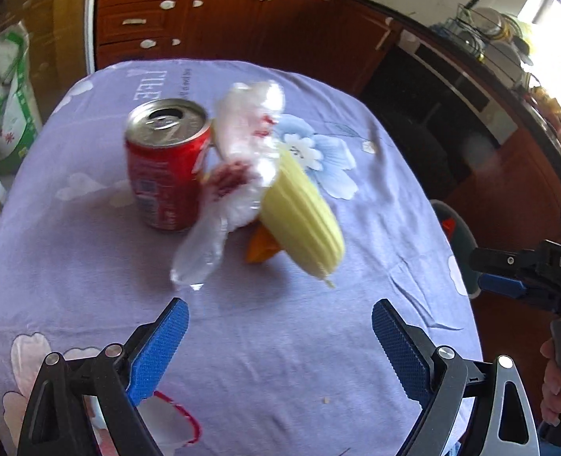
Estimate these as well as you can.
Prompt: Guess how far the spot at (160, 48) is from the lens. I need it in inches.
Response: I'd estimate 33.9 inches.

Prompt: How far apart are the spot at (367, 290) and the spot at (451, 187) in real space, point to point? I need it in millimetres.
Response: About 631 millimetres.

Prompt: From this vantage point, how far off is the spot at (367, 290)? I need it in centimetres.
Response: The camera is 21.5 centimetres from the spot at (367, 290).

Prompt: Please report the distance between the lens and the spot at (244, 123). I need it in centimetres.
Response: Estimated at 13.4 centimetres.

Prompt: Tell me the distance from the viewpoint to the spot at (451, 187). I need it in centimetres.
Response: Around 61.5 centimetres.

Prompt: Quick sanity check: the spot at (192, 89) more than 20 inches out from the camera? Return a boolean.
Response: False

